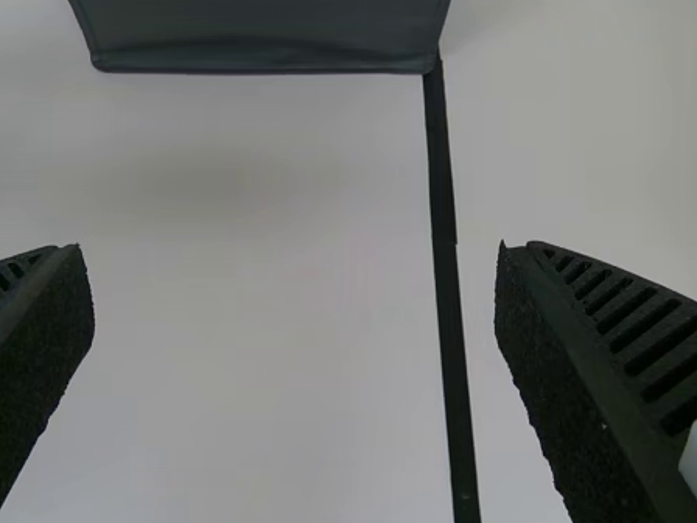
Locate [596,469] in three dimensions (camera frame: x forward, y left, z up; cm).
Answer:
(7.7, -3.1, -2.6)

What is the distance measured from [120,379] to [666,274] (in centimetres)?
41.1

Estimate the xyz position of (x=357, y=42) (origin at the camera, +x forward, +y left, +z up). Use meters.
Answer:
(0.493, -0.007, 0.180)

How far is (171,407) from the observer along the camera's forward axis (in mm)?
417

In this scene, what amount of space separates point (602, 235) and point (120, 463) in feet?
1.276

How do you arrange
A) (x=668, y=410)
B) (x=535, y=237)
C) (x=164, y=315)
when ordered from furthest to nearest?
(x=535, y=237) > (x=164, y=315) > (x=668, y=410)

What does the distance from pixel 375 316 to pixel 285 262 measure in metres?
0.078

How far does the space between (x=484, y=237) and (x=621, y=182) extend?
130 mm

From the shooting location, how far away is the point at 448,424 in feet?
1.390

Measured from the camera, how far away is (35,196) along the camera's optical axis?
18.37 inches

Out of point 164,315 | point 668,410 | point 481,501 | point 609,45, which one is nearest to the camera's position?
point 668,410

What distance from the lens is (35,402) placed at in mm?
94

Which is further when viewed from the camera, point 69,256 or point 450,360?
point 450,360

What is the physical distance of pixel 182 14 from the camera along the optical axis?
0.452m

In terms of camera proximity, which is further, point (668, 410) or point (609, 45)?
point (609, 45)

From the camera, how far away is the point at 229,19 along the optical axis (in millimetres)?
458

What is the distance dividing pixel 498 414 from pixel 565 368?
0.362 meters

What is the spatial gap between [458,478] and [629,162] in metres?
0.295

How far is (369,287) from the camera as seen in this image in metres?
0.456

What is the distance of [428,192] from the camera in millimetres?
488

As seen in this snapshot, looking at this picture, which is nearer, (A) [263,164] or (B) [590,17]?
(A) [263,164]

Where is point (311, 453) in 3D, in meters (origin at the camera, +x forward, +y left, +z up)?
(0.411, 0.024, -0.126)

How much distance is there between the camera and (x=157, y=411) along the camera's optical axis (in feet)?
1.361
